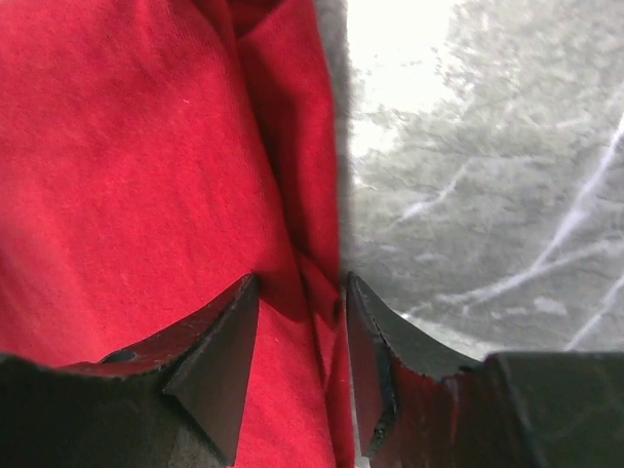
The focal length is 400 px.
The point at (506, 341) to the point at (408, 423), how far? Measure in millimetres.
About 96 millimetres apart.
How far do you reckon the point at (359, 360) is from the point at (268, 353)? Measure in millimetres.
Approximately 66 millimetres.
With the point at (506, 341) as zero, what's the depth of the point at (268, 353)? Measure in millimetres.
by 25 millimetres
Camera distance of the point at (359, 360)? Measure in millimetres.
The point at (359, 360) sits about 100 millimetres away.
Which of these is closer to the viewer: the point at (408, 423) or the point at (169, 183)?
The point at (408, 423) is closest.
